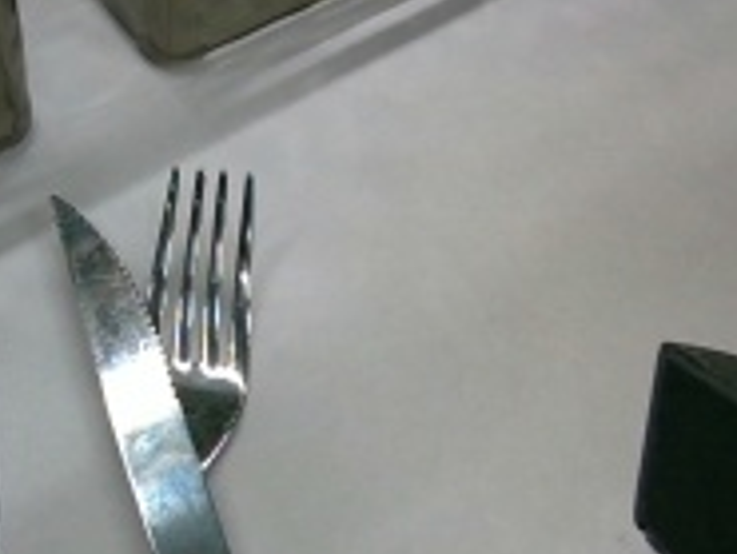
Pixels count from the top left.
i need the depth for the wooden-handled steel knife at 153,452 6.6 in
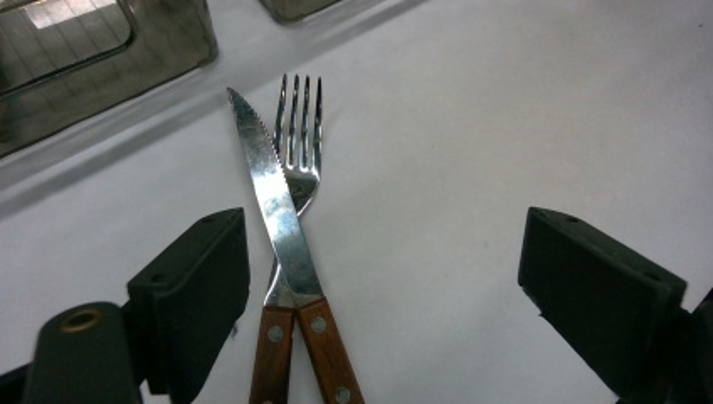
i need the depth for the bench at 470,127 7.8 in
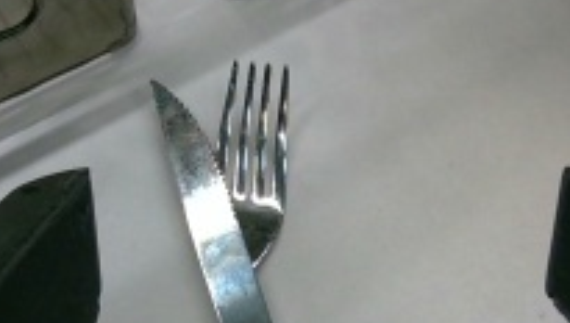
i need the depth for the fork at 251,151 7.9 in
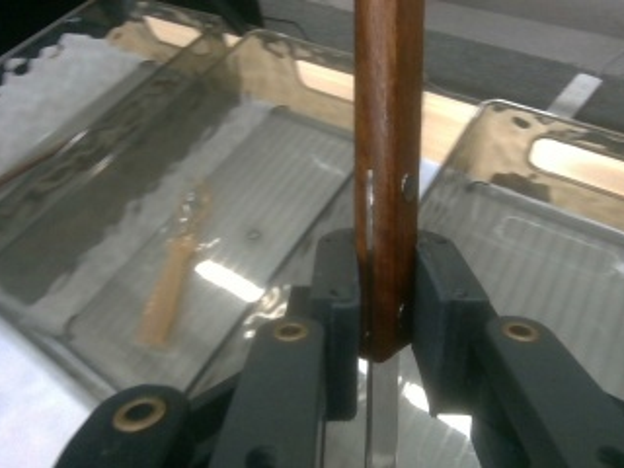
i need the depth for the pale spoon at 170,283 11.9 in
